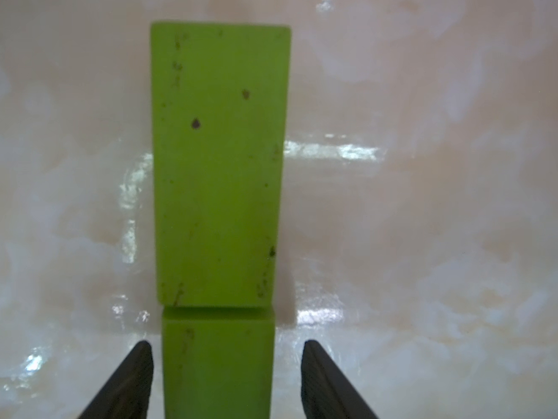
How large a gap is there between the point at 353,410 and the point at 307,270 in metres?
0.04

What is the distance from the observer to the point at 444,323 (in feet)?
0.40

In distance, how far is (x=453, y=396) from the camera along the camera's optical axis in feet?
0.43

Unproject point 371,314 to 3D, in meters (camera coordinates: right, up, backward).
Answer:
(0.032, -0.036, -0.114)

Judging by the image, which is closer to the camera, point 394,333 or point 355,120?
point 355,120

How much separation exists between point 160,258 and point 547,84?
0.13m

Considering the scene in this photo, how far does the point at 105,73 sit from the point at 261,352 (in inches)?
3.39

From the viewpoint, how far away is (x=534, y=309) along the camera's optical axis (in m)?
0.13

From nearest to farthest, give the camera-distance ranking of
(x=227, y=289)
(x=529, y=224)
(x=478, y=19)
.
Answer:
1. (x=227, y=289)
2. (x=478, y=19)
3. (x=529, y=224)

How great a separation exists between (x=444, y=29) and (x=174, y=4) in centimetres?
8.0

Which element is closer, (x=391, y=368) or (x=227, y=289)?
(x=227, y=289)

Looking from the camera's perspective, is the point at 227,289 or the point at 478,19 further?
the point at 478,19

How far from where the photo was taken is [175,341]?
70 mm

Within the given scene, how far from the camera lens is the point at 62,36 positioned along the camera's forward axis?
7.1 centimetres

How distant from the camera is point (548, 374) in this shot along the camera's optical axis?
0.446 ft

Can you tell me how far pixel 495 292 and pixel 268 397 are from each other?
9.3 cm

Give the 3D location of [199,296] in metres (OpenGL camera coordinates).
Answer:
(-0.020, -0.020, -0.068)

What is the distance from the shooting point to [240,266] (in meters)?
0.07

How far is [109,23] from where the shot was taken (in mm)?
73

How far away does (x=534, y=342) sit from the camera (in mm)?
130

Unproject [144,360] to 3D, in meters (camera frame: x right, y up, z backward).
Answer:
(-0.041, -0.043, -0.082)

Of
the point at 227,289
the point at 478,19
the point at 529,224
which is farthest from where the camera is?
the point at 529,224
